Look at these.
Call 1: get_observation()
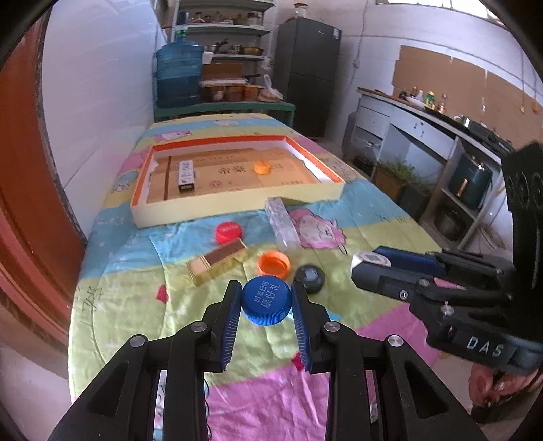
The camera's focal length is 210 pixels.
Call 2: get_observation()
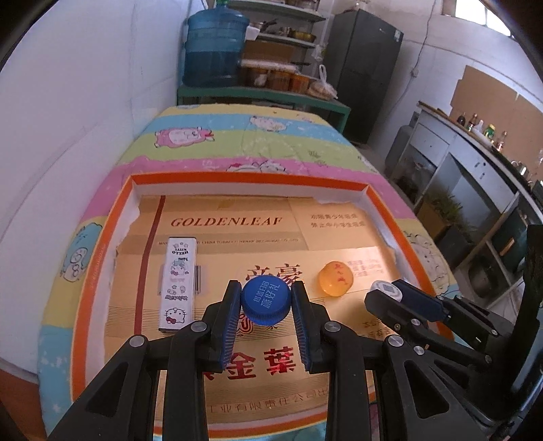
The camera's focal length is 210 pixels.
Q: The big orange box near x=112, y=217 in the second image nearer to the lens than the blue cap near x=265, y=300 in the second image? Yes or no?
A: No
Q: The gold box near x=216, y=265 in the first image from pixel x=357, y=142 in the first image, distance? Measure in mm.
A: 1715 millimeters
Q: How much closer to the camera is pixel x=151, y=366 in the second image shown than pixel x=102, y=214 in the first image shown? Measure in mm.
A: 178 millimeters
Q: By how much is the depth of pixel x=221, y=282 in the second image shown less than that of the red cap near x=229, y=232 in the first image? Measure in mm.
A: 64 millimeters
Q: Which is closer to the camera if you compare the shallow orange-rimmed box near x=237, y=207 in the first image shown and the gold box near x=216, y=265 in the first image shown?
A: The gold box
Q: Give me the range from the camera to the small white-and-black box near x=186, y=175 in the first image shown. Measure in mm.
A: 303 millimeters
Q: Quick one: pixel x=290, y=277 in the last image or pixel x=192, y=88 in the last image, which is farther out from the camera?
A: Pixel x=192, y=88 in the last image
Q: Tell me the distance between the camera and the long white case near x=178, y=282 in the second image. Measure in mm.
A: 142 millimeters
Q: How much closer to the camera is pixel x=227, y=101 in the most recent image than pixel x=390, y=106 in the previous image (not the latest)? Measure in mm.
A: 223 millimeters
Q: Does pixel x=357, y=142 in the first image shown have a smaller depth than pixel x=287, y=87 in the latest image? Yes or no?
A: No
